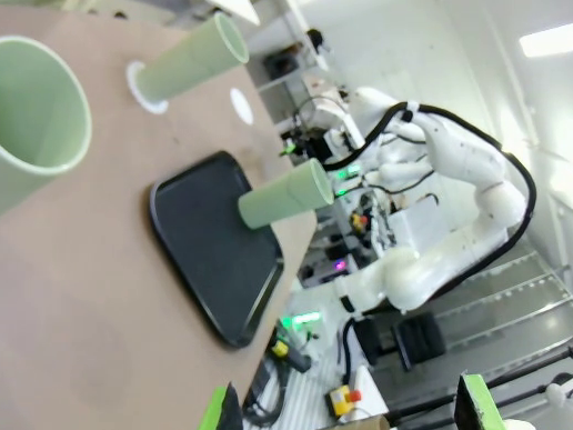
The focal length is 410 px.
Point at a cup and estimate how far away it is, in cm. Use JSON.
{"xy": [300, 191], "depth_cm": 68.7}
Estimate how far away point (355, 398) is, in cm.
115.8
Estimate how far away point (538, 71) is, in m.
2.641
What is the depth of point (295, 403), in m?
0.977
